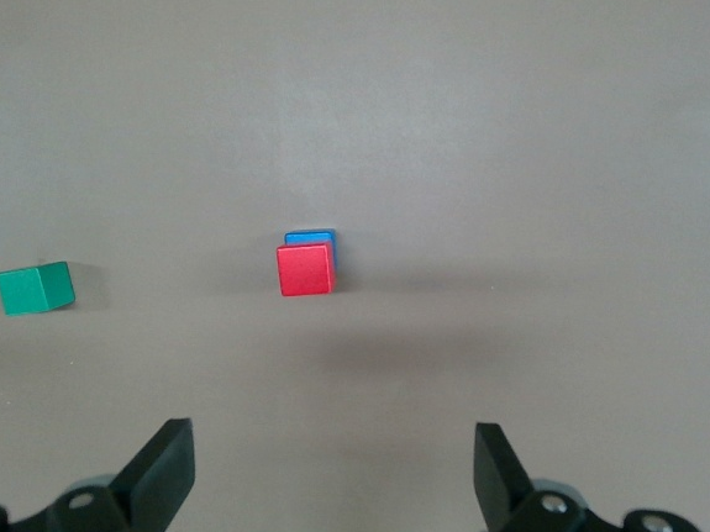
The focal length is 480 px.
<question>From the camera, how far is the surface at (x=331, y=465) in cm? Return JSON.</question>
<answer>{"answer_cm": 59.9}</answer>
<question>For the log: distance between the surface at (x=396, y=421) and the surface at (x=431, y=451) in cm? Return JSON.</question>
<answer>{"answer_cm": 5.8}</answer>
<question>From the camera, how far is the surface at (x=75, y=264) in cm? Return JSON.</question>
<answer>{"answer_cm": 57.4}</answer>
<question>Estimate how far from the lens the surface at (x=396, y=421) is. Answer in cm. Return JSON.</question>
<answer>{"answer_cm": 58.6}</answer>
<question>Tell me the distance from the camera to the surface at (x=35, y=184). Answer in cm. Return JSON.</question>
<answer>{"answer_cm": 56.0}</answer>
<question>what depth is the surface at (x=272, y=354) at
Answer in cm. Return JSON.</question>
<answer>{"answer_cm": 58.0}</answer>
